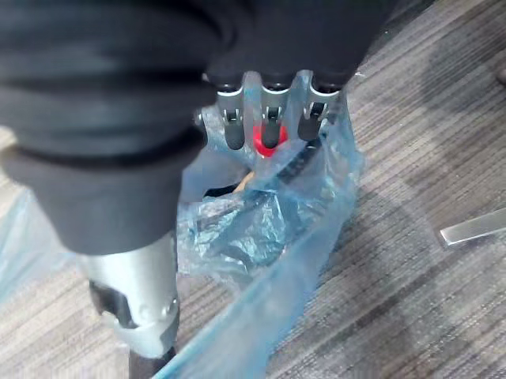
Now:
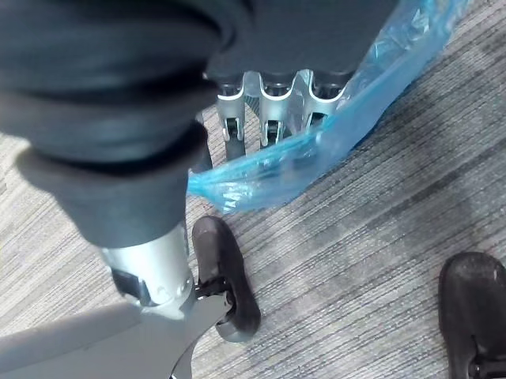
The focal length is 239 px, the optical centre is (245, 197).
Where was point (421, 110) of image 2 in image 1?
[358, 232]
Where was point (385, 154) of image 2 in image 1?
[329, 272]
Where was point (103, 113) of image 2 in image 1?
on the gripper
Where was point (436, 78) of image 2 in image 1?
[368, 204]
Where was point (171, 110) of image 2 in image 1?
on the gripper
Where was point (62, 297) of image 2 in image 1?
out of view
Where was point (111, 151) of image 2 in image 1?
on the gripper
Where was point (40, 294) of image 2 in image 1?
out of view
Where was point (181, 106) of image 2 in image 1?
on the gripper
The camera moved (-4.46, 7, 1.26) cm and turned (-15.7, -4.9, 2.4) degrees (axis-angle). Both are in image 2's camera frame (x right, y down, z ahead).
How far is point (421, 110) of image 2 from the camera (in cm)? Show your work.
Match in image 1: (358, 232)
Lens distortion: small
With the camera's turn undone = (358, 232) rotated by (15.7, 4.9, -2.4) degrees = (384, 161)
Disparity in y = 161 − 110 = 51 px
Pixels from centre = 161 − 197 = -36 px
Depth = (focal length × move down − pixels from centre × move ahead) ÷ disparity = (239 × 7 − (-36) × 1.26) ÷ 51 = (1673 − (-45.36)) ÷ 51 = 1718.36 ÷ 51 = 33.7 cm
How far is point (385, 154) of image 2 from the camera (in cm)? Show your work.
Match in image 1: (329, 272)
Lens distortion: small
With the camera's turn undone = (329, 272) rotated by (15.7, 4.9, -2.4) degrees = (350, 202)
Disparity in y = 202 − 154 = 48 px
Pixels from centre = 202 − 197 = 5 px
Depth = (focal length × move down − pixels from centre × move ahead) ÷ disparity = (239 × 7 − 5 × 1.26) ÷ 48 = (1673 − 6.3) ÷ 48 = 1666.7 ÷ 48 = 34.7 cm
